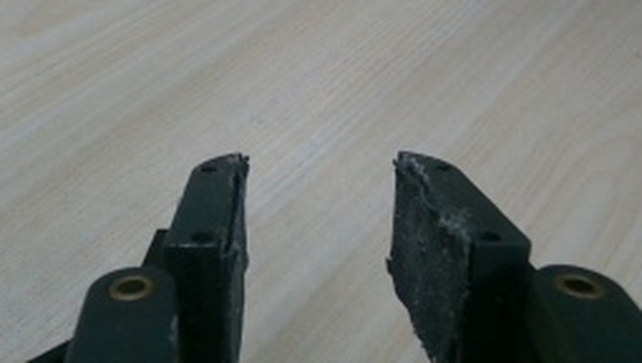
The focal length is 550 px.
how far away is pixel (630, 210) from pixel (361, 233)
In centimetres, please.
The distance is about 9.8 cm.

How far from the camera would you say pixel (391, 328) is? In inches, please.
Approximately 6.3 in.

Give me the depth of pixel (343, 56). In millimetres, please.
209 mm.

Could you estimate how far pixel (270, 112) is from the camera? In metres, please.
About 0.188 m from the camera.

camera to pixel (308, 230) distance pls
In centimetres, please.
I'd say 16.9 cm.

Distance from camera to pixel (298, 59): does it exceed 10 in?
No.

